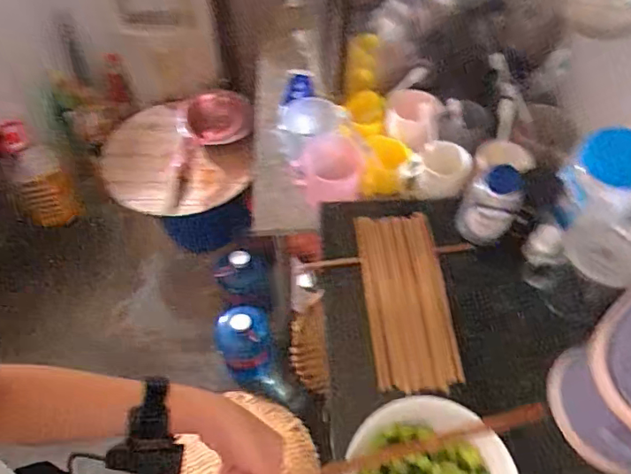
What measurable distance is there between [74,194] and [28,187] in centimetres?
14.1

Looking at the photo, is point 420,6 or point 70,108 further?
point 70,108

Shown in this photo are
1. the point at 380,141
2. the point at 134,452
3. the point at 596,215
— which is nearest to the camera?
the point at 134,452

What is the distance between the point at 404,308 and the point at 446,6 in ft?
2.06

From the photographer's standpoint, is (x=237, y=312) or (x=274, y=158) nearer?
(x=274, y=158)

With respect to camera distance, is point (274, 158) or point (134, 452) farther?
point (274, 158)

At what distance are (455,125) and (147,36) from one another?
38.51 inches

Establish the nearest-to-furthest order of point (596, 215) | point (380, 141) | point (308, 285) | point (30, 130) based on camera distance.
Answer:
1. point (596, 215)
2. point (380, 141)
3. point (308, 285)
4. point (30, 130)

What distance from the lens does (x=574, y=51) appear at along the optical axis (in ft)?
2.63

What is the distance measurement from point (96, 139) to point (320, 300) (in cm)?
89.3

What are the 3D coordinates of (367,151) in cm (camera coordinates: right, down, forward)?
(8.3, -13.8, 82.6)

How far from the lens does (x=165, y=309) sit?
5.560 feet

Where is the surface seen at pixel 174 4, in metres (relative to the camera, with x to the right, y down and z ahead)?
(-0.364, -0.600, 1.324)

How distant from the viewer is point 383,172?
827mm

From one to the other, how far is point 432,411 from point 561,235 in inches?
11.96

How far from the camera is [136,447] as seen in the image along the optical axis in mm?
483

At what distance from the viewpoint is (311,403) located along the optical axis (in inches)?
53.22

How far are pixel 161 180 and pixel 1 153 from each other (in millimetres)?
625

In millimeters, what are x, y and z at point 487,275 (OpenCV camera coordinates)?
(246, 55, 733)

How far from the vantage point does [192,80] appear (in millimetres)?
1532

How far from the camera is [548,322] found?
71.1 cm

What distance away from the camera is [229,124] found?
1.45 metres

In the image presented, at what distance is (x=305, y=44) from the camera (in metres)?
1.15
